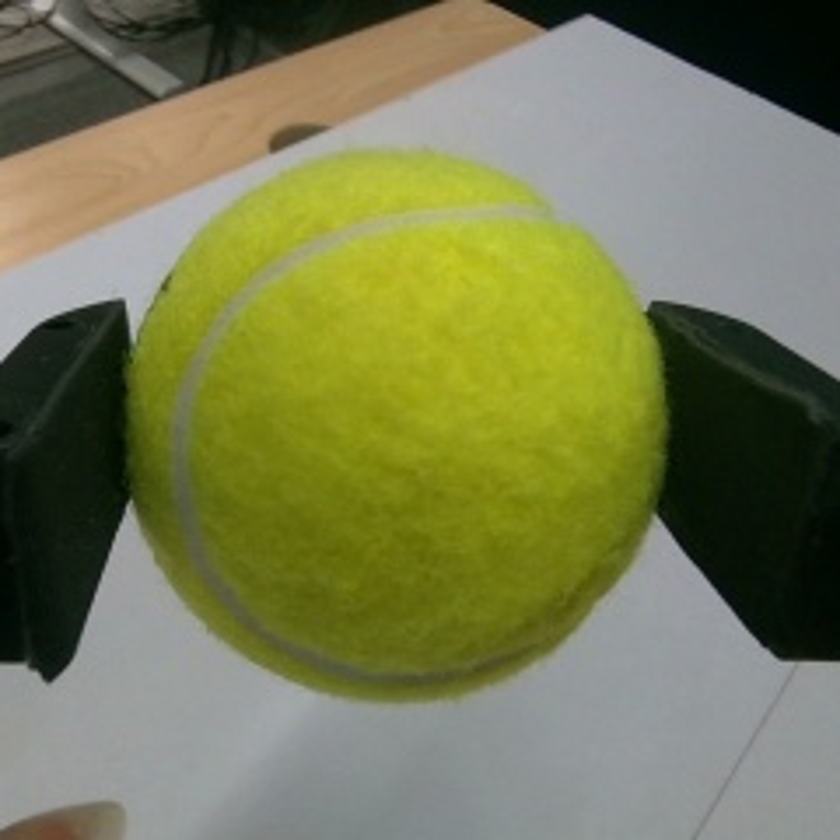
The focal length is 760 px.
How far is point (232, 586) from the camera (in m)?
0.09
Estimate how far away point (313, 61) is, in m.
0.49
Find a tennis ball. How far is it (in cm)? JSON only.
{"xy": [397, 421], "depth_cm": 7.8}
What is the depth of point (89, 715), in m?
0.20
